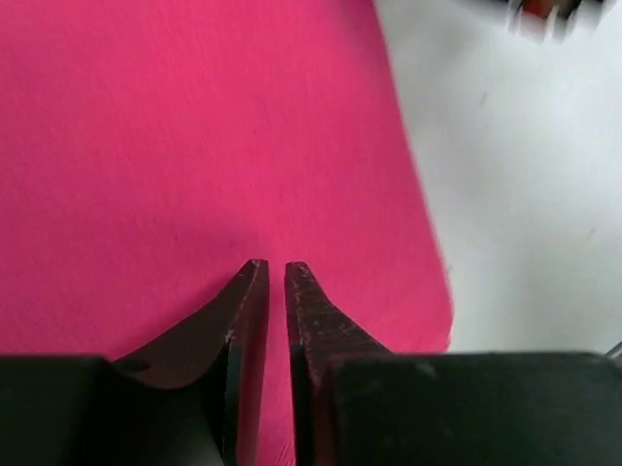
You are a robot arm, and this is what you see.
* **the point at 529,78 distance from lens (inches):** 10
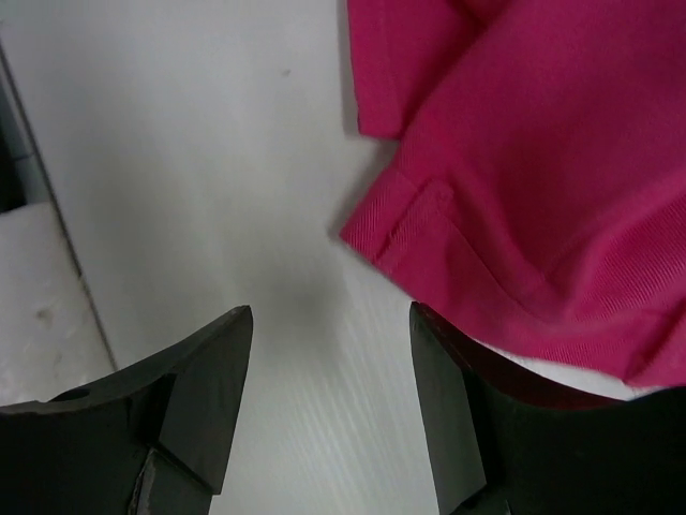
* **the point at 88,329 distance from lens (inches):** 7
